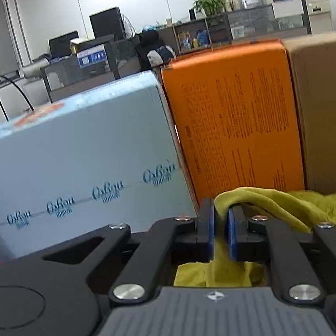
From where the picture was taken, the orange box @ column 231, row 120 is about 47.9 centimeters away.
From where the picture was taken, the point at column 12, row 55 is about 331.8 centimeters away.
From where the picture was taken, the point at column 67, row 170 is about 46.9 centimeters away.
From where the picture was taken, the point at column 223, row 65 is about 43.5 centimeters away.
